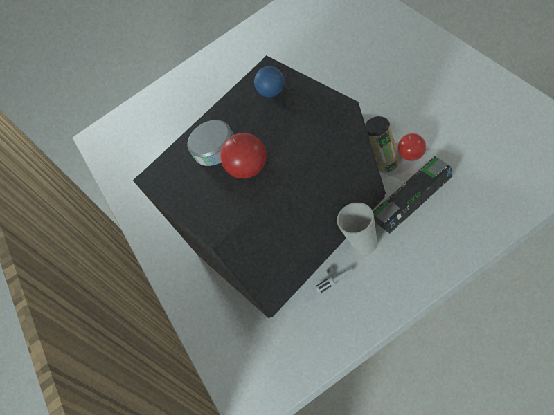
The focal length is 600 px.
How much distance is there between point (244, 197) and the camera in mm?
1027

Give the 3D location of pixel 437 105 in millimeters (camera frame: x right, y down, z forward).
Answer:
(368, -235, 1383)

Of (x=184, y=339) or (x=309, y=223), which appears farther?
(x=184, y=339)

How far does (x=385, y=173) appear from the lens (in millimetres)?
1324

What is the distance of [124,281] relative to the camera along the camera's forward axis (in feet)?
5.242

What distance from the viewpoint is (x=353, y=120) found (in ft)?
3.530

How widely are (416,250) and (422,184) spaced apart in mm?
139

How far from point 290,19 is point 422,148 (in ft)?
2.168

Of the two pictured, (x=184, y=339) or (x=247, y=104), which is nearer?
(x=247, y=104)

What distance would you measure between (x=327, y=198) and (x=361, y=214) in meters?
0.100

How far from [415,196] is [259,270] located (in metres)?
0.364

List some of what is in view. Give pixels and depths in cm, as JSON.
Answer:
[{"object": "box", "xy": [412, 194], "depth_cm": 122.9}, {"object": "can", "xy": [208, 142], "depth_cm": 107.7}, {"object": "ball", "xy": [269, 81], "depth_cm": 109.5}, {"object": "screwdriver", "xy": [331, 281], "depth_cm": 120.3}]

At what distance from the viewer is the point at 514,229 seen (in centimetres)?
115.8

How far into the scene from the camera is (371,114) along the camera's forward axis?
1.430m

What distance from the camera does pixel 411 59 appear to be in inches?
58.55

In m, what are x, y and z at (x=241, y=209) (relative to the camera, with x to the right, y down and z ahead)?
(-0.060, 0.004, 1.014)

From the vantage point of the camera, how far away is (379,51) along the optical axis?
1537 mm

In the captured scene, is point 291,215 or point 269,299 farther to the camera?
point 269,299
